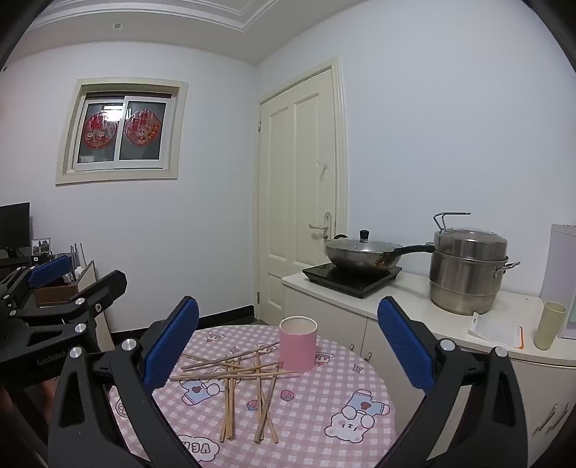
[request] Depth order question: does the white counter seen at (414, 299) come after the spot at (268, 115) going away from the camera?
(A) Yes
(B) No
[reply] (B)
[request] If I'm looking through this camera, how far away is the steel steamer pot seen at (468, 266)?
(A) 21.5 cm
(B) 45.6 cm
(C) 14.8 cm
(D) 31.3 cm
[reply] (B)
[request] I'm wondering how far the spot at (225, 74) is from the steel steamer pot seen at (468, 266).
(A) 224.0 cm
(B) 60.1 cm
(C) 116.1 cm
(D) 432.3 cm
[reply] (A)
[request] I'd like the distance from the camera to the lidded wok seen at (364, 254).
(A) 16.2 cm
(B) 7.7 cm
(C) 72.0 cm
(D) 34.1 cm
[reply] (C)
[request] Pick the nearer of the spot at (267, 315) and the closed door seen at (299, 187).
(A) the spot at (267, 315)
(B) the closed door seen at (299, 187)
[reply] (B)
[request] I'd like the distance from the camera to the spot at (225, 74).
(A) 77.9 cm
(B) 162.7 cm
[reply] (B)
